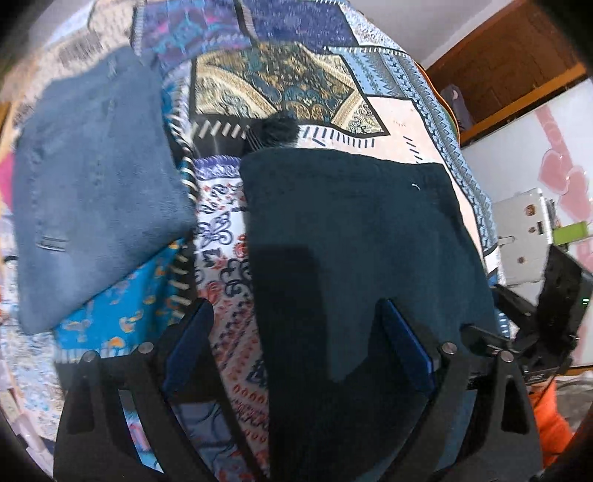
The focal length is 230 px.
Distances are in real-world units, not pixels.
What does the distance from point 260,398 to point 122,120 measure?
0.218 m

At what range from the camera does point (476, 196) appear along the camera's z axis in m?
0.265

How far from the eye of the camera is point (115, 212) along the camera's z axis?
0.108 m

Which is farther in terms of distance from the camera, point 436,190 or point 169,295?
point 436,190

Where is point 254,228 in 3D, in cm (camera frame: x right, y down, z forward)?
(-2.3, -0.5, 12.3)

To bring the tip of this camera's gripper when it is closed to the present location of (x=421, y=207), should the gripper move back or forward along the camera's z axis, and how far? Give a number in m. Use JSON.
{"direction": "forward", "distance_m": 0.022}

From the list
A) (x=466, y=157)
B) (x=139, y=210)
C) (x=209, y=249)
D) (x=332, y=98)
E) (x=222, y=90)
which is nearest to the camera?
(x=139, y=210)

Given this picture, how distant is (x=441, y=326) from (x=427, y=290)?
2.9cm

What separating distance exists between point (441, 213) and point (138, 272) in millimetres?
226

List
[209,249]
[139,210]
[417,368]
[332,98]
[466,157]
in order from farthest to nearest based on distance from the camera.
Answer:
[466,157], [332,98], [209,249], [139,210], [417,368]

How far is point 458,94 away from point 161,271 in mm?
2111

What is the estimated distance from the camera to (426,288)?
4.95 inches

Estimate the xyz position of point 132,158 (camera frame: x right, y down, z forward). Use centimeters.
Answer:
(-10.7, -5.2, 11.3)

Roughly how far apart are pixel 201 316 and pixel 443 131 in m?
0.420

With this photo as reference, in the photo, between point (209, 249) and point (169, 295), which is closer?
point (169, 295)

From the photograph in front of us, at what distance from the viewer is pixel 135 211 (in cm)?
10.8

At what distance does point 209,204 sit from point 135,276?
76mm

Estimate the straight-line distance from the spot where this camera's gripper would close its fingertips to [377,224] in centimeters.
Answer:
6.7

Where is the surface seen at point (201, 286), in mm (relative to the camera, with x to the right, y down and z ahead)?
(-58, 29, 128)

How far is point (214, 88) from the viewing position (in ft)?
0.547

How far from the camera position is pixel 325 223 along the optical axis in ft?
0.416

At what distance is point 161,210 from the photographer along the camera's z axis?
0.110m

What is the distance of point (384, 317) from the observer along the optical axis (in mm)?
101

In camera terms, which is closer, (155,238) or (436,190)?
(155,238)

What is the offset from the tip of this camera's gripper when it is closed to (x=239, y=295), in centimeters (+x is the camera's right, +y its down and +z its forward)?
(-3.5, 0.0, 0.3)

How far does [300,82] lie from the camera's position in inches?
8.32

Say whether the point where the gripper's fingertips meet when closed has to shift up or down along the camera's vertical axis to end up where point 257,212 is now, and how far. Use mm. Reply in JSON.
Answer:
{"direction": "up", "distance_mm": 49}
